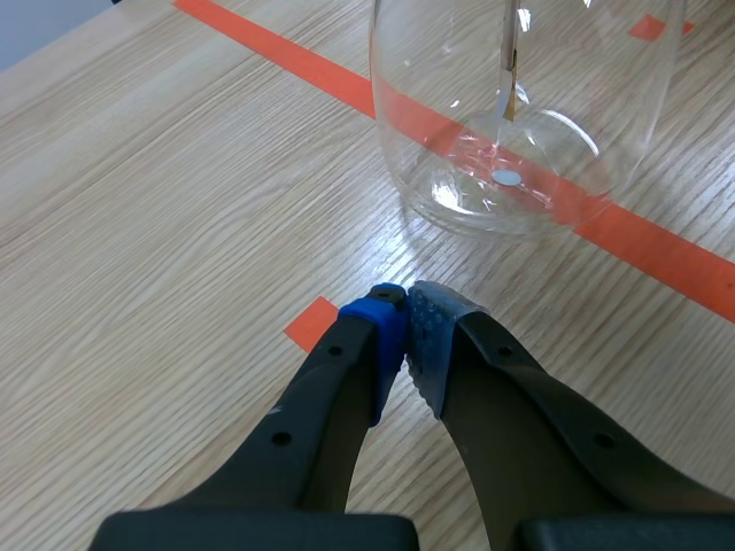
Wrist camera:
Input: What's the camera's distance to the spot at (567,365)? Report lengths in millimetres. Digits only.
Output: 141
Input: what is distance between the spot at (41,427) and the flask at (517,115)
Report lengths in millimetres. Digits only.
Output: 234
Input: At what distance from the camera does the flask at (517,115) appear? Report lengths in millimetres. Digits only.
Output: 202
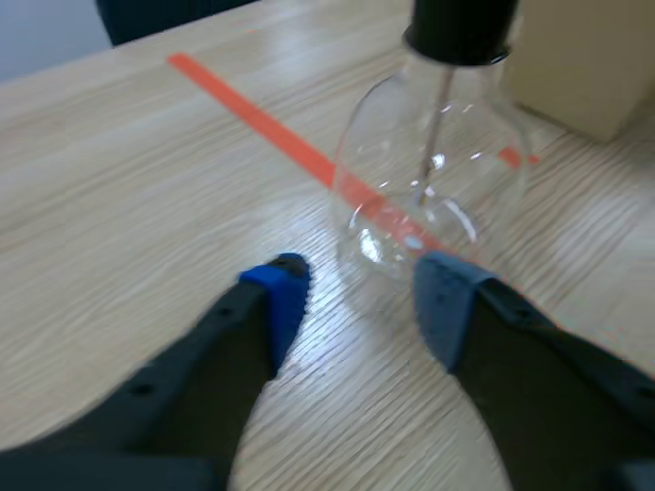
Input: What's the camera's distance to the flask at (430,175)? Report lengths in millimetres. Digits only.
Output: 163
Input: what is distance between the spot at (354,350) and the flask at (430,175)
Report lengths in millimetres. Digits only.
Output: 90
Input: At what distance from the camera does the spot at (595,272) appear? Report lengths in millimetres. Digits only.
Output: 222
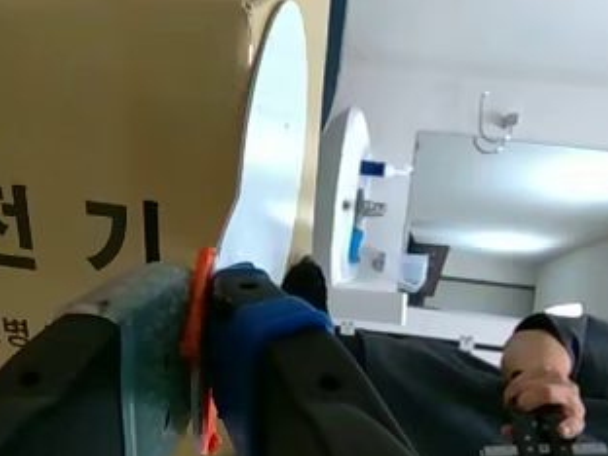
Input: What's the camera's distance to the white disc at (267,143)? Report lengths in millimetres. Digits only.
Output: 153
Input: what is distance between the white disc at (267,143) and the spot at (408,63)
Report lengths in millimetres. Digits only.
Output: 2615
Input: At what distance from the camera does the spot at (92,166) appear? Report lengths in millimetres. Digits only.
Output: 147
